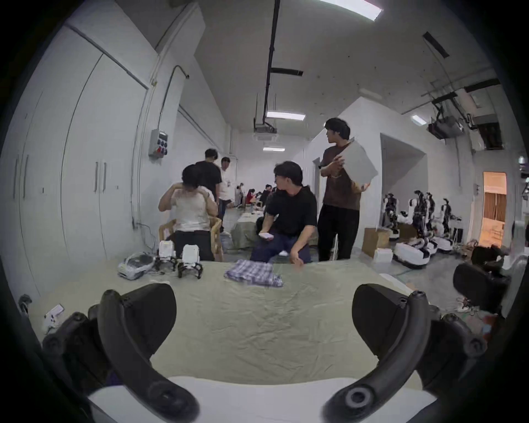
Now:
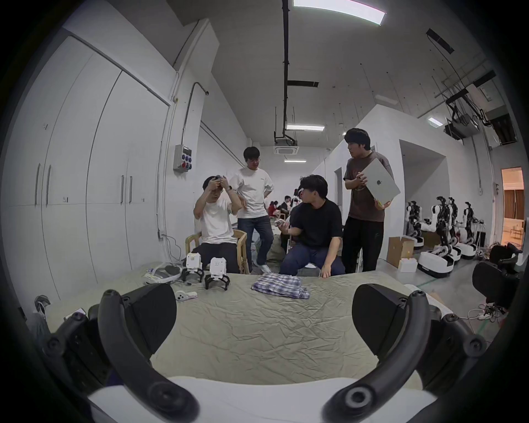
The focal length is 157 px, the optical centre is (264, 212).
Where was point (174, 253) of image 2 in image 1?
[149, 242]
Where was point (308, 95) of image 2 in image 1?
[291, 84]
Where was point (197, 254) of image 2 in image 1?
[170, 242]
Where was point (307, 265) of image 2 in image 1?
[281, 253]
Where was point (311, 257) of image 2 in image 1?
[285, 244]
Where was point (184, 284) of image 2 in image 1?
[157, 273]
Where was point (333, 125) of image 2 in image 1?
[314, 115]
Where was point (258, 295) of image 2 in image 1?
[231, 283]
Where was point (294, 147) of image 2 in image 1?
[273, 134]
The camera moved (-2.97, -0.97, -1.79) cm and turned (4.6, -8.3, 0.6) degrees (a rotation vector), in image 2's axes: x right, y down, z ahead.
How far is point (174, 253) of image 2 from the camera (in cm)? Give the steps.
Match in image 1: (149, 242)
Lens distortion: too large to triangulate
Depth by eye ≈ 196.2 cm
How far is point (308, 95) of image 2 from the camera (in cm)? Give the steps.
Match in image 1: (291, 84)
Lens distortion: too large to triangulate
Depth by eye ≈ 499.8 cm
